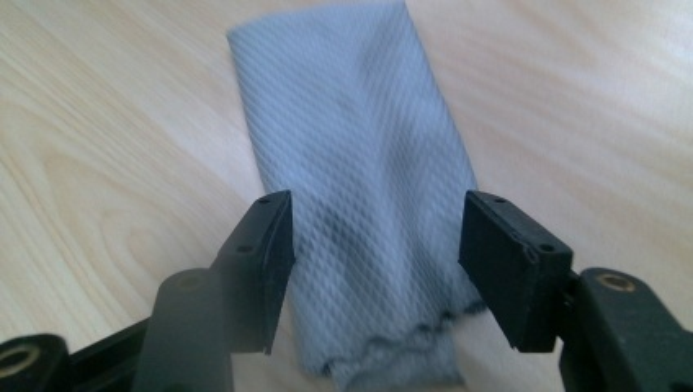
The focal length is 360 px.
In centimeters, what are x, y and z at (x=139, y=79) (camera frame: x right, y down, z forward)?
(-8.8, -5.0, 15.1)

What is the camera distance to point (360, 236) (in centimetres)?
9.5

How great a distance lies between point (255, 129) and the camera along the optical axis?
131 mm

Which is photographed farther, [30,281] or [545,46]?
[545,46]

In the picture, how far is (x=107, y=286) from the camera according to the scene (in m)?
0.119

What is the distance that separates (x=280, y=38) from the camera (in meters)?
0.138

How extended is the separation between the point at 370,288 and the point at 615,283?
0.172 feet

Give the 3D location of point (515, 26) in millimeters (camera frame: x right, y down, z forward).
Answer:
(74, -73, 153)

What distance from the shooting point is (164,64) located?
0.502ft

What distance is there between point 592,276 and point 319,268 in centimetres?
6.0

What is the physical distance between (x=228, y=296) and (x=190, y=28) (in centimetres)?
14.0

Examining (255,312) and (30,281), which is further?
(30,281)

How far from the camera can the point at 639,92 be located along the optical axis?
0.139 metres

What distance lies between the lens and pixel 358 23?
0.143m

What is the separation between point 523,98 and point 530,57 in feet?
0.070

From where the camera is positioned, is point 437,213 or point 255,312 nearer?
point 255,312

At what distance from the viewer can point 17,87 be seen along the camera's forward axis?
15.1 cm
